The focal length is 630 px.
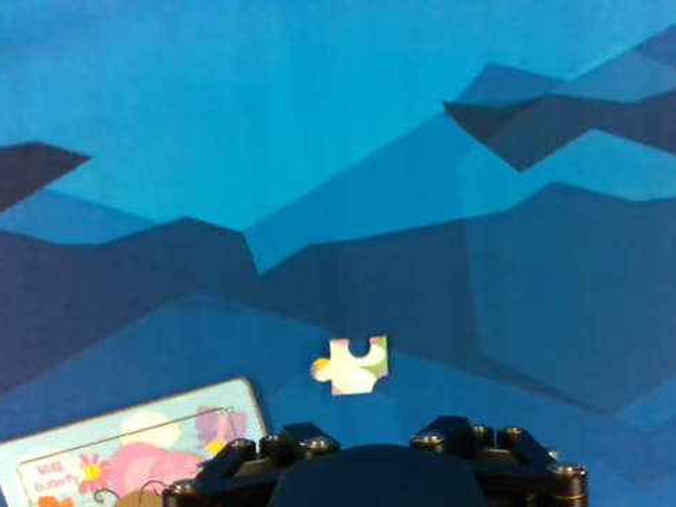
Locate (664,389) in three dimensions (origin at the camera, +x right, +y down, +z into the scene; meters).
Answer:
(0.173, 0.072, 0.328)

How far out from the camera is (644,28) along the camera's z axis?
0.305 m

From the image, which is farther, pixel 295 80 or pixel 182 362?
pixel 182 362

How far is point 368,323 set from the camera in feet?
1.109

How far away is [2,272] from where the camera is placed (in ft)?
1.153

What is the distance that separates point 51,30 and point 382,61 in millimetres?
167

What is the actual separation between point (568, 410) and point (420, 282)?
106 mm

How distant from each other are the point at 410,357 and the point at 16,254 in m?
0.216

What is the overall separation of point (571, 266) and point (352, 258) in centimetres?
11.4

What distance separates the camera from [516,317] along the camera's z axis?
1.085ft

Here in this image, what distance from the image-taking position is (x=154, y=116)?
333mm

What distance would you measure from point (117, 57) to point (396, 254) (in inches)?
6.78

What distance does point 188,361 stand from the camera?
1.145 feet

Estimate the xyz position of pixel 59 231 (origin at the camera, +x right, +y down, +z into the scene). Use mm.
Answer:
(-145, -11, 346)

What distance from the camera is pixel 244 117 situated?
32.9cm

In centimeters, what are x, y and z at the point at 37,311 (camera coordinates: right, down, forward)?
(-16.0, 3.1, 35.3)

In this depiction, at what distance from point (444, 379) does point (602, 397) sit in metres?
0.085

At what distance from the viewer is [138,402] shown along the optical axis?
35.4 centimetres

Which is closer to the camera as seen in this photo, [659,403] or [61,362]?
[659,403]

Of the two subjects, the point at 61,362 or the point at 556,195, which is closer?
the point at 556,195

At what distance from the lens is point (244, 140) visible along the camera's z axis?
33.1 centimetres
